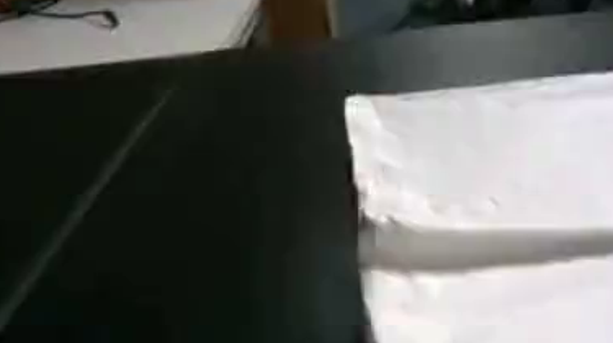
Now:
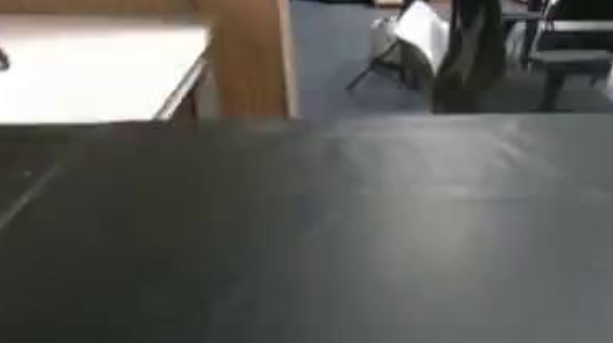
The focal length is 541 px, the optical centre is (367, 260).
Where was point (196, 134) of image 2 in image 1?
[269, 56]
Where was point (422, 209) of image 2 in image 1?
[429, 84]
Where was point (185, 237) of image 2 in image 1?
[272, 110]
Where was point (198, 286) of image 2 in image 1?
[284, 132]
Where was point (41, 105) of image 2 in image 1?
[150, 48]
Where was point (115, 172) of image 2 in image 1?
[217, 81]
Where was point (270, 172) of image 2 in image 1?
[324, 72]
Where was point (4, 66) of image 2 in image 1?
[114, 24]
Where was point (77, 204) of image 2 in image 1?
[198, 100]
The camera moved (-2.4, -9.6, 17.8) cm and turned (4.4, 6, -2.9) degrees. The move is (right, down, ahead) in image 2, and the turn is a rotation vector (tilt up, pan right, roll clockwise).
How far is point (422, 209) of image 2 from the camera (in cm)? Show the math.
Same point in image 1: (429, 84)
Lens distortion: small
Corrected for the turn = (429, 84) rotated by (-4.4, -6, 2.9) degrees = (379, 132)
Parallax in y = 132 − 209 = -77 px
Pixels from centre = 132 − 260 = -128 px
Depth = (focal length × move down − pixels from centre × move ahead) / parallax = (541 × (-9.6) − (-128) × 17.8) / (-77) = (-5193.6 − (-2278.4)) / (-77) = -2915.2 / (-77) = 37.9 cm
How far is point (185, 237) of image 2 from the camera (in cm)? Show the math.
Same point in image 1: (272, 110)
Lens distortion: small
Corrected for the turn = (272, 110) rotated by (-4.4, -6, 2.9) degrees = (221, 145)
Parallax in y = 145 − 237 = -92 px
Pixels from centre = 145 − 260 = -115 px
Depth = (focal length × move down − pixels from centre × move ahead) / parallax = (541 × (-9.6) − (-115) × 17.8) / (-92) = (-5193.6 − (-2047)) / (-92) = -3146.6 / (-92) = 34.2 cm
